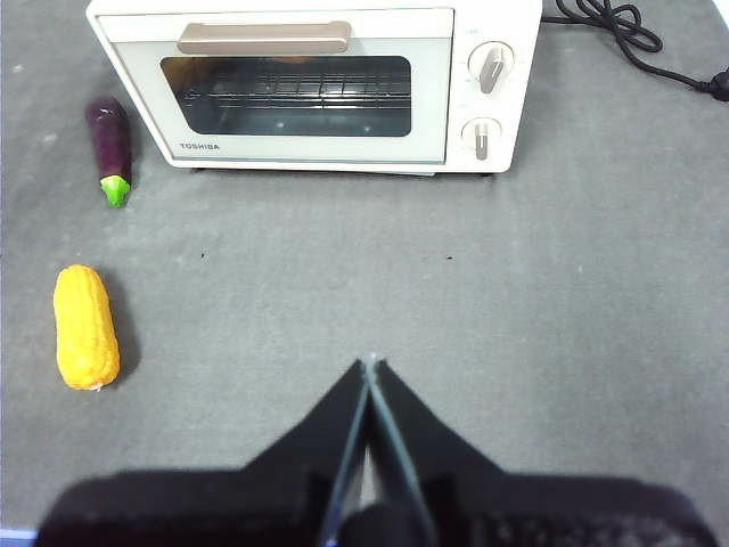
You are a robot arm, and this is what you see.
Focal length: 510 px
Should the operator aim the camera further left or right to frame the purple eggplant in the middle? Left
Which way should the camera turn, right or left, for the purple eggplant to leave the frame before whatever is at the centre of the current view does? Right
